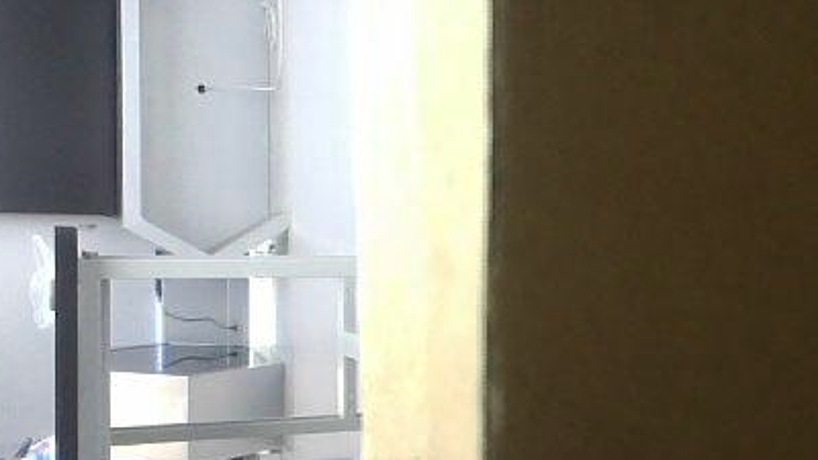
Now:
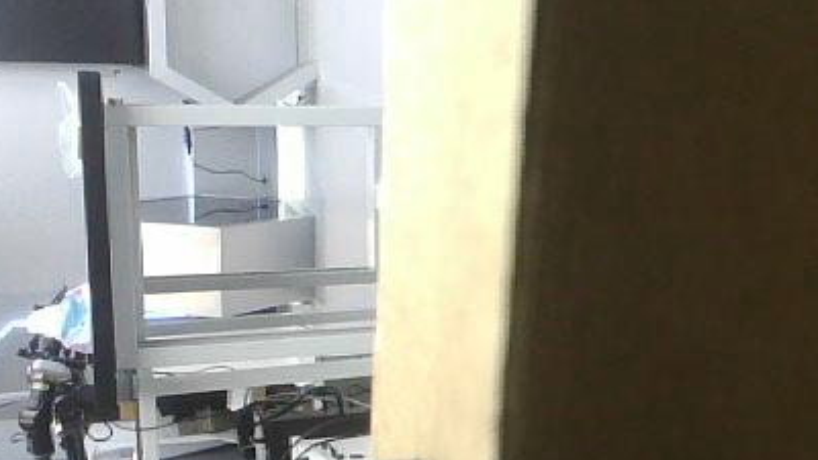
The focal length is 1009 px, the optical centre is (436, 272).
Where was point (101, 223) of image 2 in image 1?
[70, 375]
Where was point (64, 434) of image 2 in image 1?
out of view
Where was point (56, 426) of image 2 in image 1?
out of view
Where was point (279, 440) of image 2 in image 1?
out of view
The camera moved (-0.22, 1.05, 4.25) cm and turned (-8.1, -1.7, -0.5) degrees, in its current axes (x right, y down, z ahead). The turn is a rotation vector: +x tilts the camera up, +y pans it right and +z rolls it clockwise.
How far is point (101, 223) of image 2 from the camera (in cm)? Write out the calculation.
Match in image 1: (70, 375)
Lens distortion: small
Corrected for the turn = (70, 375) rotated by (8.1, 1.7, 0.5) degrees = (105, 229)
Shift in y = 229 - 223 = 6 px, too small to triangulate
Estimated depth ~ 243.9 cm
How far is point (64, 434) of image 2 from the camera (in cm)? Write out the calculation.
Match in image 1: out of view, so can't triangulate
Estimated depth ~ 289.5 cm
